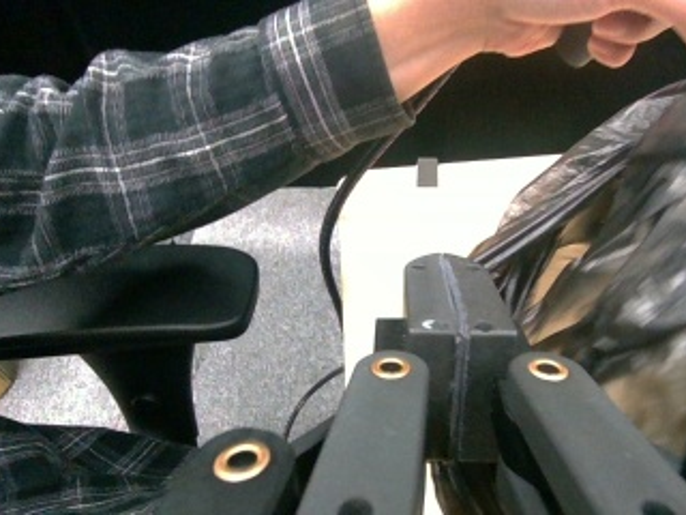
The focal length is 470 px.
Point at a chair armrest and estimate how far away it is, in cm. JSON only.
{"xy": [172, 295], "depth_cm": 35.6}
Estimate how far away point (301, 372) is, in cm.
110.9
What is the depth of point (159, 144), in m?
0.246
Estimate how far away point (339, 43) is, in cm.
22.5
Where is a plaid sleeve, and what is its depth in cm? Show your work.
Position in the image: (93, 166)
Edge pixels: (141, 55), (180, 231)
Span in the image = sqrt((180 - 141)^2 + (231 - 55)^2) = 180 px
Real span ≈ 9.7 cm
Distance from the camera = focal length * real span / span in the image = 470 * 9.7 / 180 = 25.3 cm
